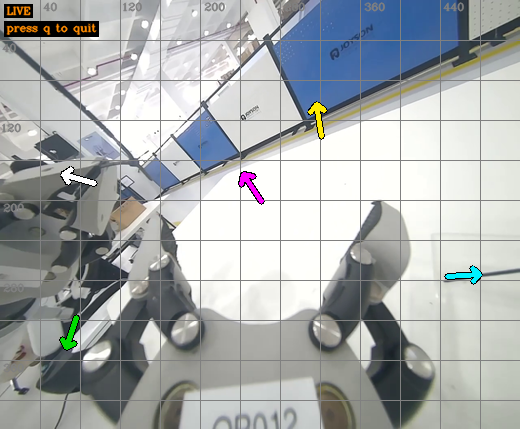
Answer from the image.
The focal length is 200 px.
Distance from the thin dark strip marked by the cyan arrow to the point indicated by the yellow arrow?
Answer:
approx. 245.7 centimeters
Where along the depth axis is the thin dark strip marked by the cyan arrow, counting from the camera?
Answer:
approx. 13.9 centimeters
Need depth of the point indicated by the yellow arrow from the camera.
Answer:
approx. 219.6 centimeters
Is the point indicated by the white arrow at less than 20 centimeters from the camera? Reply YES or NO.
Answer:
YES
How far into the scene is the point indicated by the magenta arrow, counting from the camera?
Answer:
approx. 61.9 centimeters
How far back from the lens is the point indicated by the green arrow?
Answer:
approx. 135.4 centimeters
